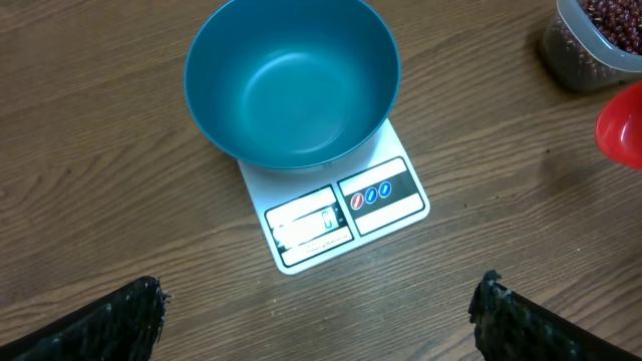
[request] Does the direction the gripper faces take it within 3cm of the blue bowl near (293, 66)? Write 1 for yes and 0 for no.
[reply] 0
[request] Where does the red scoop sit laterally compared with the fingertips? A rough figure will do.
[reply] Best guess: 22cm to the right.
[request] how far from the scale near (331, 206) are the gripper tips right now
A rough figure will do.
[reply] Approximately 21cm.
[request] How much farther forward along the approach axis is the blue bowl than the fingertips? A rough figure will do.
[reply] Approximately 26cm.
[request] How far is the red scoop beyond where the jaws currently end, along the gripper axis? A rough figure will do.
[reply] The red scoop is 16cm ahead.
